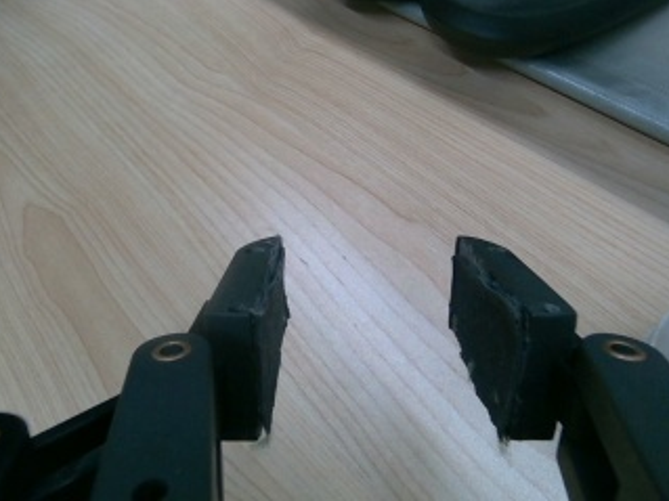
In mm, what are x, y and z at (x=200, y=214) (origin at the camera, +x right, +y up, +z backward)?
(-64, 17, -217)

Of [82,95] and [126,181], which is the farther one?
[82,95]

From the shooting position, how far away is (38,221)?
0.740 feet

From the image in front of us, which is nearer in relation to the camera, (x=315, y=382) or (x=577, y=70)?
(x=315, y=382)

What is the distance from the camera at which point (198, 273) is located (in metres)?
0.199

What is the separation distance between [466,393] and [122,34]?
313 millimetres

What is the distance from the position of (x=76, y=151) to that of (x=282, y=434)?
0.639 feet

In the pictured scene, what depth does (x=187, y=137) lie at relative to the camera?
0.247 metres

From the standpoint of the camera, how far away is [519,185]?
0.207m

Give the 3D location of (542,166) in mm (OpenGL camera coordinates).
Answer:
(96, 39, -211)

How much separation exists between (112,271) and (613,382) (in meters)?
0.199

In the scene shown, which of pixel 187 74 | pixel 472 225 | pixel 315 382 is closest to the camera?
pixel 315 382

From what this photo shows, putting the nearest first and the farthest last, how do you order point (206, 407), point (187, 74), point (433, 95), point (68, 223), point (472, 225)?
point (206, 407) → point (472, 225) → point (68, 223) → point (433, 95) → point (187, 74)

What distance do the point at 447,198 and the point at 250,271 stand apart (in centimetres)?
14.1

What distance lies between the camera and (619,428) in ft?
0.181

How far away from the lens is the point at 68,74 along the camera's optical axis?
0.953 ft

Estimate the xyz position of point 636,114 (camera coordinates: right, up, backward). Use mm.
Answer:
(142, 64, -213)

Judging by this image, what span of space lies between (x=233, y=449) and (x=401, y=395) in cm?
6.2

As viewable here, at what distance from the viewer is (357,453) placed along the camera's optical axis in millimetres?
154

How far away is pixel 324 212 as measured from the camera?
21.0 centimetres

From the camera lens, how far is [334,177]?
220 millimetres

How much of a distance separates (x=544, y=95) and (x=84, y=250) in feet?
0.791

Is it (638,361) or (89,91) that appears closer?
(638,361)
